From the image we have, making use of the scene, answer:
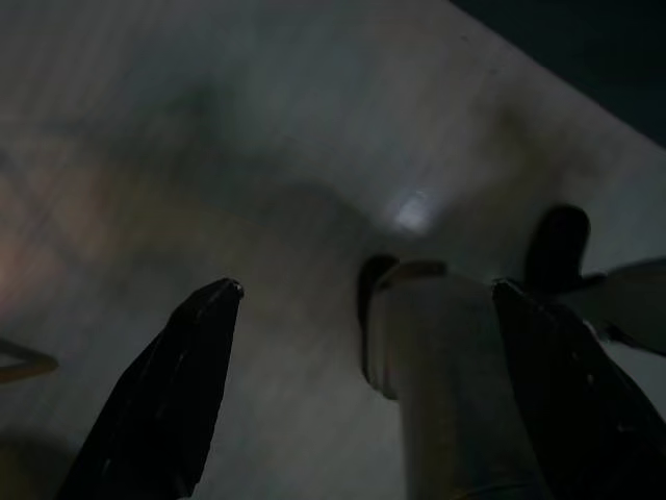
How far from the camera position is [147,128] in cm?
59.8

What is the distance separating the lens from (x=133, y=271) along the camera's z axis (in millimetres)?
613

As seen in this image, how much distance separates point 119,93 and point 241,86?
0.179 meters

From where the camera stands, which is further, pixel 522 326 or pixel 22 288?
pixel 22 288

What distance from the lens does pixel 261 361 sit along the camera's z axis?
0.642 metres

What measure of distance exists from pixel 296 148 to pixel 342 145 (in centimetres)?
6.6

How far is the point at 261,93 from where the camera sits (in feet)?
1.934

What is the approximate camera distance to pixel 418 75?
23.04 inches

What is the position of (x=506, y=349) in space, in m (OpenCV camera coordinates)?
(0.042, 0.025, 0.104)

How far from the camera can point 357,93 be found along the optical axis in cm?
58.7

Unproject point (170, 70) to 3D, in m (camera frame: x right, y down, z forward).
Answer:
(-0.236, -0.253, 0.596)

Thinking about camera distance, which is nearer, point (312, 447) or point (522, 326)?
point (522, 326)

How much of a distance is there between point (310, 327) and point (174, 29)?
1.525 feet

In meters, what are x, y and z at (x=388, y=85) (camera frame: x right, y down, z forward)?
(0.072, -0.227, 0.587)

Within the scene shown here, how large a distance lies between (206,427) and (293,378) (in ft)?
1.908

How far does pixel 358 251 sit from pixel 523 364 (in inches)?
20.29

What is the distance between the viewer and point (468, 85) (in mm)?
579

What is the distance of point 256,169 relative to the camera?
0.598 metres

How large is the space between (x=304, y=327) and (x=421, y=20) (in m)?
0.465

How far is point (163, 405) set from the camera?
0.222 ft

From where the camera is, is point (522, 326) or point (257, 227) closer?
point (522, 326)
